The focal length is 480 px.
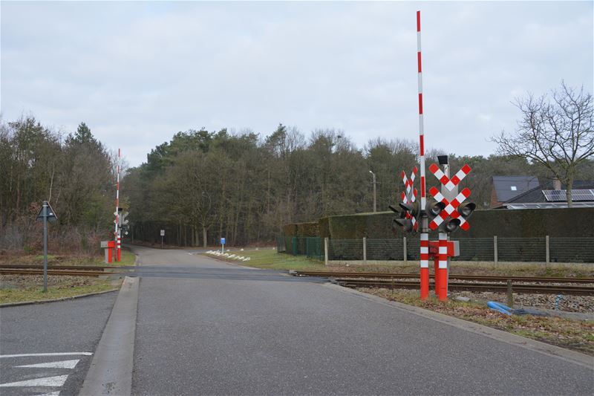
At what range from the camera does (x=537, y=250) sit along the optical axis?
23.0 metres

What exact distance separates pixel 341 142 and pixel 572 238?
42903 millimetres

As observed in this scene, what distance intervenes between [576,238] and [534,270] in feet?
7.54

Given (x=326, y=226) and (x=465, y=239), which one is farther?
(x=326, y=226)

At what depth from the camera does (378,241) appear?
26141mm

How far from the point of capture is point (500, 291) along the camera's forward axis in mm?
15188

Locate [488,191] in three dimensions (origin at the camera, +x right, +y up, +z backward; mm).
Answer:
(25216, 881, -63406)

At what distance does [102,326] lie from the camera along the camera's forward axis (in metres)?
8.37

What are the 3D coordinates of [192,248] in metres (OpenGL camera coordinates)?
(-13.60, -6.58, -62.66)

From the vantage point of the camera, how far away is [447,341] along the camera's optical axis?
690 cm

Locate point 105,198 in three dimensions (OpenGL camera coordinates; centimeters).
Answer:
(-1769, 0, -4431)

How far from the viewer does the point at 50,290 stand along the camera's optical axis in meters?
13.5

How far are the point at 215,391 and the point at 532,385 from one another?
3.25 metres

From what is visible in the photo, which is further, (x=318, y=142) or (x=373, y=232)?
(x=318, y=142)

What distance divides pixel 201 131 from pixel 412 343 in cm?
7062

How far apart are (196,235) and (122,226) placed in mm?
29658

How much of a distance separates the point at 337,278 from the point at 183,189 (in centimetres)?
4642

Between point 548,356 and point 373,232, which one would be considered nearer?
point 548,356

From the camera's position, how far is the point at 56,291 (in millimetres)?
13227

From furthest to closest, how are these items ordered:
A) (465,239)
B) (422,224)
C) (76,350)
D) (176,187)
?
(176,187), (465,239), (422,224), (76,350)

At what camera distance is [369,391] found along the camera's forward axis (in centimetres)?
477

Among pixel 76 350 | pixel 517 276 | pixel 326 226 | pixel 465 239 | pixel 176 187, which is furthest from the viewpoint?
pixel 176 187

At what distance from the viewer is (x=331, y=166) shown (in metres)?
60.6
